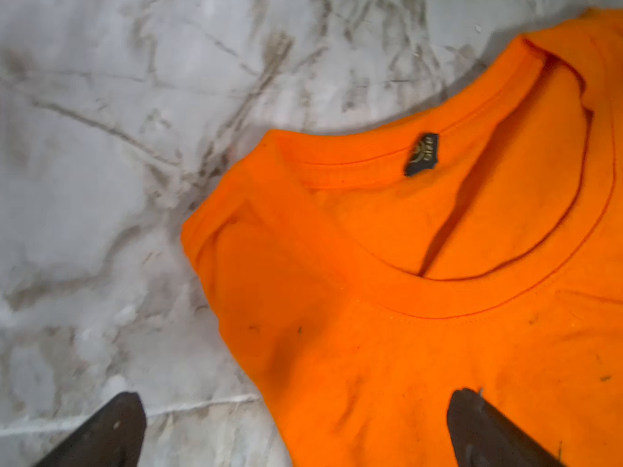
The distance from the fingertips to the orange t-shirt at pixel (520,273) is 5.1 in.
